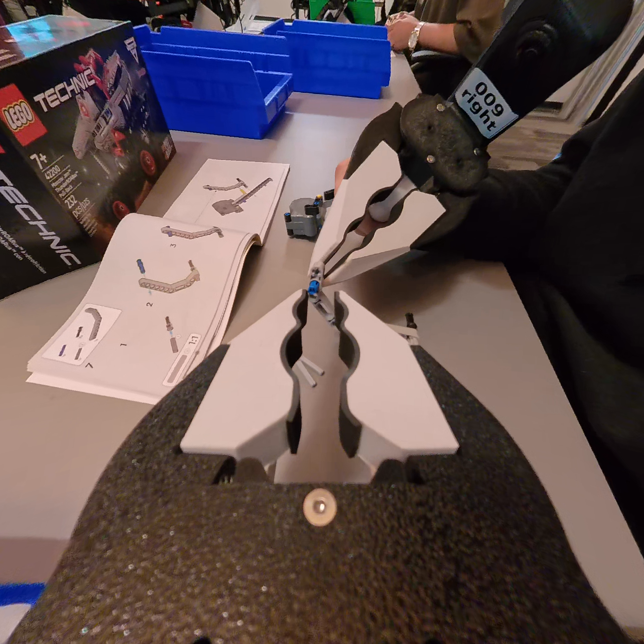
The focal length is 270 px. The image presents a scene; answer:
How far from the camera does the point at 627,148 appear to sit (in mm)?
207

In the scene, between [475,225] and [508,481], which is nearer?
[508,481]

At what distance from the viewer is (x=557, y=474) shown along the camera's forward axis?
0.18 metres

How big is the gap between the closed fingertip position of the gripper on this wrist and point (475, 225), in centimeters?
22.0

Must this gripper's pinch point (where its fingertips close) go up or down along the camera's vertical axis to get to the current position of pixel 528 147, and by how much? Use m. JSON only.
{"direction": "up", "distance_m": 1.569}

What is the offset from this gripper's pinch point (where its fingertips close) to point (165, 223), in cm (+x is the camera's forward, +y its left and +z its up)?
(11.1, 15.3, 8.1)

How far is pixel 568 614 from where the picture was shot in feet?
0.13

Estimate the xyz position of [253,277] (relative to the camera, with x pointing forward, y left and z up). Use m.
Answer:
(0.272, 0.069, 0.045)

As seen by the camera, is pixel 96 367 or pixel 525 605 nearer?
pixel 525 605

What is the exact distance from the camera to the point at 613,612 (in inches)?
5.45

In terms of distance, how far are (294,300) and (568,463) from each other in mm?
213

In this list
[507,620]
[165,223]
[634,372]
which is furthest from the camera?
[165,223]

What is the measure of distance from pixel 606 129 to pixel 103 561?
0.39m

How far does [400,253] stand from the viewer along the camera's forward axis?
17.7 centimetres

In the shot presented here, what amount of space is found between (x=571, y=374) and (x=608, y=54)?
13.872 ft

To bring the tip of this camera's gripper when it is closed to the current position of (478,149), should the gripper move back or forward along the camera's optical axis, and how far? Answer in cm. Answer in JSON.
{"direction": "forward", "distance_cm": 4.1}

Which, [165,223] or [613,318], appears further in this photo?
[165,223]

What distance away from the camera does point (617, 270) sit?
200 millimetres

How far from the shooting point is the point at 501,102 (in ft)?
0.55

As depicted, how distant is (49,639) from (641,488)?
0.27 metres

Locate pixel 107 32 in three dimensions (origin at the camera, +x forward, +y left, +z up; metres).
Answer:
(0.282, 0.224, 0.302)

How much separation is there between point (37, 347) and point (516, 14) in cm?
37.1

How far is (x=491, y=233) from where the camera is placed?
283 mm

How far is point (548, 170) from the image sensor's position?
0.943ft

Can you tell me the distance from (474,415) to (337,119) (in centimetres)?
65.0

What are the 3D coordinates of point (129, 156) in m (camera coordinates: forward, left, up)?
(0.315, 0.224, 0.193)

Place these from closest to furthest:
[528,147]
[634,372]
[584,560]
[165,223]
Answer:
[584,560]
[634,372]
[165,223]
[528,147]
